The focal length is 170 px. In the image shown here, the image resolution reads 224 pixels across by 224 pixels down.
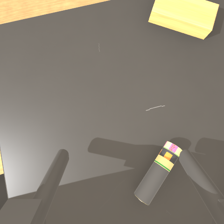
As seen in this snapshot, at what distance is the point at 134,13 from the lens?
218 mm

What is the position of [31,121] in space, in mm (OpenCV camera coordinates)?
(-90, 11, 197)

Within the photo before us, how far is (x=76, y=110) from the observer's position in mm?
199

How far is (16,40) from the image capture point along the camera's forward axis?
0.694 feet

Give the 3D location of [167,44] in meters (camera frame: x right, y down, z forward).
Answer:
(0.069, -0.083, 0.212)

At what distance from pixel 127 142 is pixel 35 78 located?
0.428 feet

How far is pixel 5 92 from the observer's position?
0.202 m

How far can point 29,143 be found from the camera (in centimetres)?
19.3

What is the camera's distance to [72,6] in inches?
46.03

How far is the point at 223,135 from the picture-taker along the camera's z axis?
0.195 m

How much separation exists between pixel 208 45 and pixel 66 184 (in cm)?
23.3

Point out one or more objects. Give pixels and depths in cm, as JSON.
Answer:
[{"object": "battery", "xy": [157, 172], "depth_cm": 17.2}, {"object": "block", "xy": [185, 16], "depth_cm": 19.5}]

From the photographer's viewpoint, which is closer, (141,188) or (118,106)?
(141,188)

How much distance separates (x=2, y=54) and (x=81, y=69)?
0.317ft

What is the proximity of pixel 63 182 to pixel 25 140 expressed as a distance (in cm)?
6.3

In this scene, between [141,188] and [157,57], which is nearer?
[141,188]

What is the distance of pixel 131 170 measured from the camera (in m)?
0.189
